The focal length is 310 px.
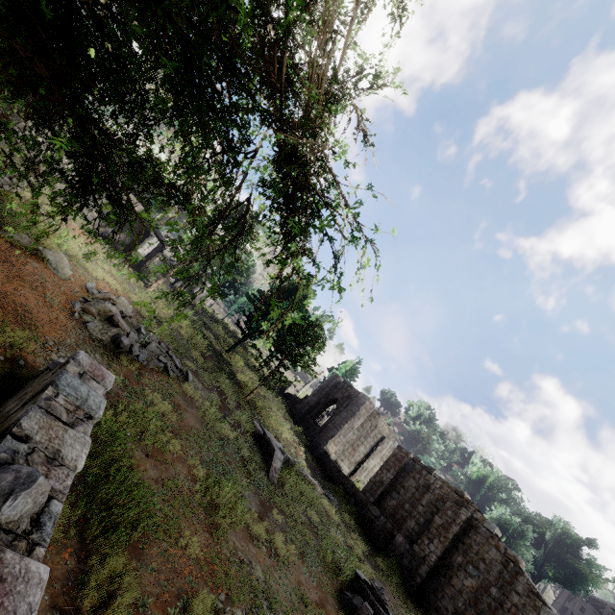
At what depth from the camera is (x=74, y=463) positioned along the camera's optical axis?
3.17m

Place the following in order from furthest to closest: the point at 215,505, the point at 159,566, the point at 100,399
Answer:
the point at 215,505, the point at 159,566, the point at 100,399

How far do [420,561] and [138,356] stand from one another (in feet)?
59.4

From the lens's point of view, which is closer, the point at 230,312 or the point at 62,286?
the point at 62,286

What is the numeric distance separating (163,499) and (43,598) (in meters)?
3.53

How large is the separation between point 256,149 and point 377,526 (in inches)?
930

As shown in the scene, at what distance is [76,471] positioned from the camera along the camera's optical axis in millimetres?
3156

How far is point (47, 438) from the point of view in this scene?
3.12 metres

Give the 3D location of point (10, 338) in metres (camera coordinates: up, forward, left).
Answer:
(-0.74, 7.27, 7.03)

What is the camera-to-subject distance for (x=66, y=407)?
383 cm

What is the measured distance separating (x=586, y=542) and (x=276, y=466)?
5564cm

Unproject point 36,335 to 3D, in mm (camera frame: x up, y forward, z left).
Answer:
(-760, 8242, 7251)

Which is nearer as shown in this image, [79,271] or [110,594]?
[110,594]

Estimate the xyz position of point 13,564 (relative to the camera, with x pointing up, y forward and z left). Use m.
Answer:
(-1.65, 1.97, 1.88)

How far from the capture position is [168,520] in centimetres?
745

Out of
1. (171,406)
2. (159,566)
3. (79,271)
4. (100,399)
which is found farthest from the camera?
(79,271)

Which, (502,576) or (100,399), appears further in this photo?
(502,576)

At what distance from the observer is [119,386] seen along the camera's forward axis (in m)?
10.0

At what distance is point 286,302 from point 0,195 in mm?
21642

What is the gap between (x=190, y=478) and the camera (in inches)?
376

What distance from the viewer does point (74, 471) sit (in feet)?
10.1

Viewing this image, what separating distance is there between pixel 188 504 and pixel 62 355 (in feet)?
18.0

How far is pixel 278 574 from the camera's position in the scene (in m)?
9.14
